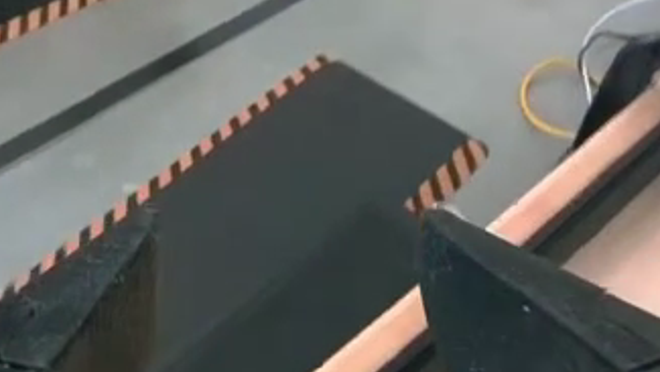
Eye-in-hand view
Please tell me whether the surface at [242, 222] or the surface at [466, 7] is farther from the camera. surface at [466, 7]
depth check: the surface at [327, 307] beyond the surface at [5, 249]? No.
Compute the depth of the surface at [116, 188] in camera coordinates. I need it in m. 1.45
Depth of the surface at [23, 139] from the viewer (m)? 1.52
Is the surface at [135, 129] more than 3 m from where the picture was taken? No.
dist the surface at [466, 7] to the surface at [242, 222] (m)? 0.94
